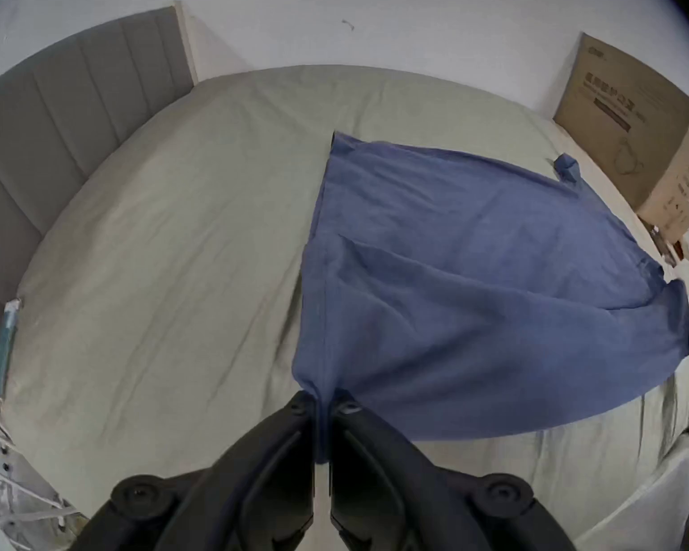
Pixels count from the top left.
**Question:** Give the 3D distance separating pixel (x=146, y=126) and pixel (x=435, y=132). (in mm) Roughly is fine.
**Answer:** 692 millimeters

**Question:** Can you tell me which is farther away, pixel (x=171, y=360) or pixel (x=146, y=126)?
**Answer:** pixel (x=146, y=126)

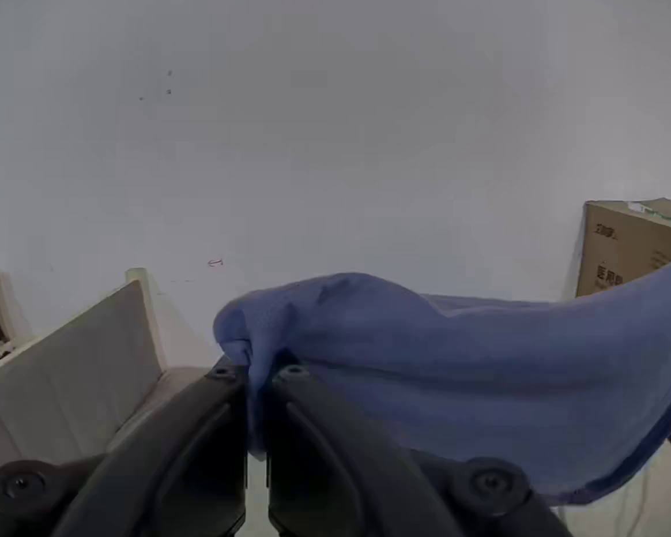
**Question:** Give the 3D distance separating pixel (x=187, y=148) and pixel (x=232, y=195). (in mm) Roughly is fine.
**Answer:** 198 millimeters

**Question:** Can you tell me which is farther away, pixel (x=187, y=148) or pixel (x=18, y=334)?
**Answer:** pixel (x=18, y=334)

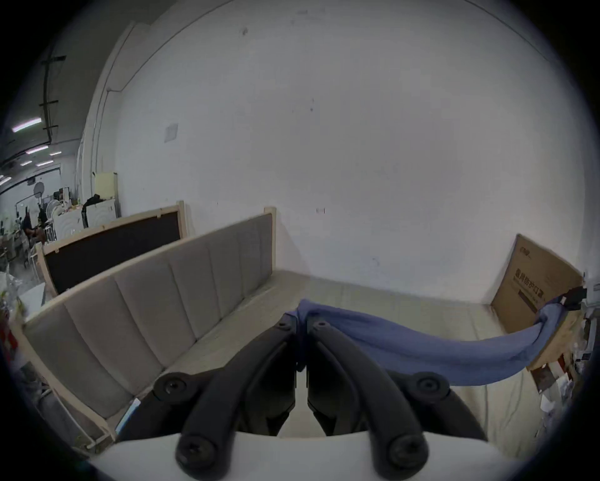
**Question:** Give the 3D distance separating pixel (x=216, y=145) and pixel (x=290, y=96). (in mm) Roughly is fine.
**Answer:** 576 millimeters

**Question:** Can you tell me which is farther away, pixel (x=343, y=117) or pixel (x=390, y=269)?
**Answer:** pixel (x=390, y=269)

